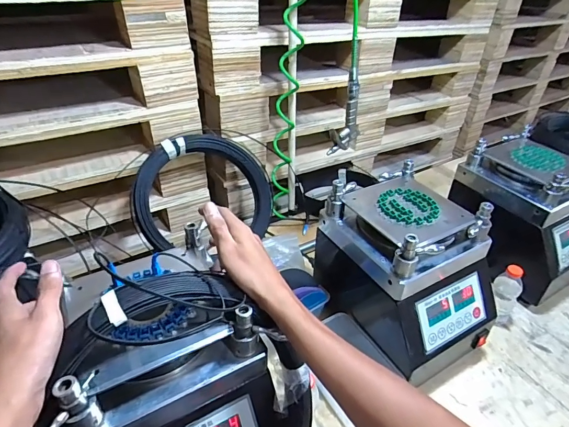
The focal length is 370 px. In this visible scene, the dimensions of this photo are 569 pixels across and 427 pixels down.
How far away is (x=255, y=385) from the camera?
0.46 m

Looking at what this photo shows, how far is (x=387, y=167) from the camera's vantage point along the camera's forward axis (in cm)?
144.0

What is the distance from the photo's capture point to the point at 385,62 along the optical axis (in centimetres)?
112.1

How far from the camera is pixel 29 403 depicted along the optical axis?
0.31m

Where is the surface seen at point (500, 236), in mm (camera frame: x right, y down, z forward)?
(551, 59, 925)

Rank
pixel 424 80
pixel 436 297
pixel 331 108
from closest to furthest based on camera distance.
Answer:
pixel 436 297
pixel 331 108
pixel 424 80

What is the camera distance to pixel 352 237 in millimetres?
635

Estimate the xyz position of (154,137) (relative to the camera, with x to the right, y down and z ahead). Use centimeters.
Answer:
(-30.5, -17.9, 88.2)

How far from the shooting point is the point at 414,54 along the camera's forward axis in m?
1.47

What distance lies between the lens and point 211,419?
43.8 cm

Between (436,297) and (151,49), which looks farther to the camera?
(151,49)

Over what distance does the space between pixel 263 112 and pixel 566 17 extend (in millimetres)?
1568

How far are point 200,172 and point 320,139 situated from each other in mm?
395

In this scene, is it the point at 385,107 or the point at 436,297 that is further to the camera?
the point at 385,107

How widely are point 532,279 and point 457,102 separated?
850 mm

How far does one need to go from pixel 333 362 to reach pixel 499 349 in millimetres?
548

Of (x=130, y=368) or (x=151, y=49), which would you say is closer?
(x=130, y=368)

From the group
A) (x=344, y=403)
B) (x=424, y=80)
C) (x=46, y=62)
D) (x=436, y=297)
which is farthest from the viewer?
(x=424, y=80)

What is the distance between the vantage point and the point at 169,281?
1.369 feet

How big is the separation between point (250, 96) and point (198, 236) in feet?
1.73

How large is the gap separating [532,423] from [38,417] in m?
0.73

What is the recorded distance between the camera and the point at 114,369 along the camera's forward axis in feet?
1.27

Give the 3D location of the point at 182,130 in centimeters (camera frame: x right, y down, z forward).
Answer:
(-25.0, -20.3, 91.7)
